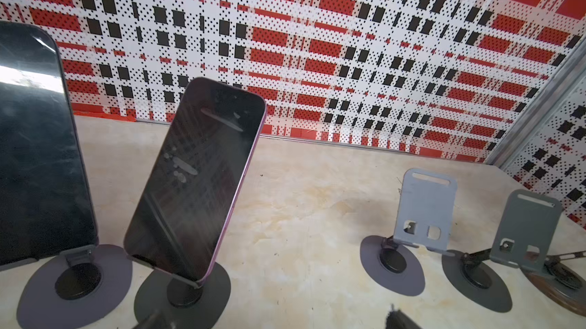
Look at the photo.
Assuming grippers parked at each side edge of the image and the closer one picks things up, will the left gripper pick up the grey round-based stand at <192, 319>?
Yes.
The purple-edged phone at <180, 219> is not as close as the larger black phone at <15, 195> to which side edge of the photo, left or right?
Left.
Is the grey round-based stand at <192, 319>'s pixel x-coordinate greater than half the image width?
No.
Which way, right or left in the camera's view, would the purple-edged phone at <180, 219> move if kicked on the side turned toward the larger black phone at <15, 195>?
Right.
